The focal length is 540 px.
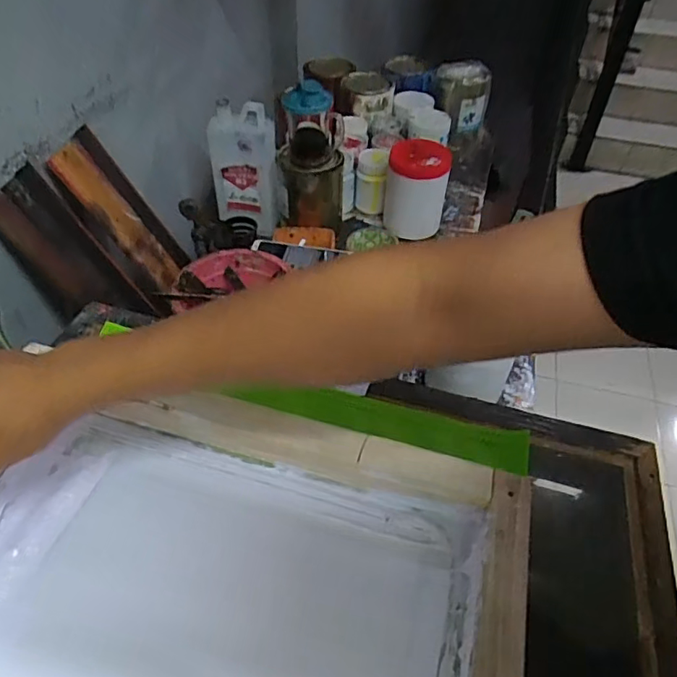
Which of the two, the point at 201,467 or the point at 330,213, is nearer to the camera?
the point at 201,467

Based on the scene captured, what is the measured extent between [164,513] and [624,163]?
7.811 ft

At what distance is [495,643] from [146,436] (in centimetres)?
31.9

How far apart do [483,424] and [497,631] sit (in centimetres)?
19.0

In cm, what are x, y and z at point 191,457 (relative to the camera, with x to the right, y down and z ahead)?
(-12.7, 10.3, 46.9)

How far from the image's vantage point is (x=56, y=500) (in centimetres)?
43.8

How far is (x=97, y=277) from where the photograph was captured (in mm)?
642

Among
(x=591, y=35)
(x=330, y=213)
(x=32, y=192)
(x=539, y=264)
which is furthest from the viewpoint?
(x=591, y=35)

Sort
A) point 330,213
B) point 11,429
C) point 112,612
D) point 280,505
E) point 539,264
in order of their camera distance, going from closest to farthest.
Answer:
point 539,264 → point 11,429 → point 112,612 → point 280,505 → point 330,213

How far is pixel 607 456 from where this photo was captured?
49.9 cm

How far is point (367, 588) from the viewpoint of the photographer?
411 mm

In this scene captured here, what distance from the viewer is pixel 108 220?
0.68 m

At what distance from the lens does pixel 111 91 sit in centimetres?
74.7

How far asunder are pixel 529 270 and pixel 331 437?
23.9cm

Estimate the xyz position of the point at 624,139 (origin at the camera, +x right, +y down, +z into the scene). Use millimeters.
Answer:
(1162, -809, 2211)

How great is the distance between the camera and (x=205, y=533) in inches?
16.79

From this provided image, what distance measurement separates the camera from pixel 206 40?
3.298ft

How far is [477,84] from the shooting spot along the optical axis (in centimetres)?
102.4

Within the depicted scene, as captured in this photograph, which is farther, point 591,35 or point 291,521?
point 591,35

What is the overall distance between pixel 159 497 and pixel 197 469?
0.04m

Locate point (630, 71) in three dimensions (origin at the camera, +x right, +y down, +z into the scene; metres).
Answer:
(1.143, -1.046, 2.131)

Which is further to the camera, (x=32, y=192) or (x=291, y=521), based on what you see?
(x=32, y=192)

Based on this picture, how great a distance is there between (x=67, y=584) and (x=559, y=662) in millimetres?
414
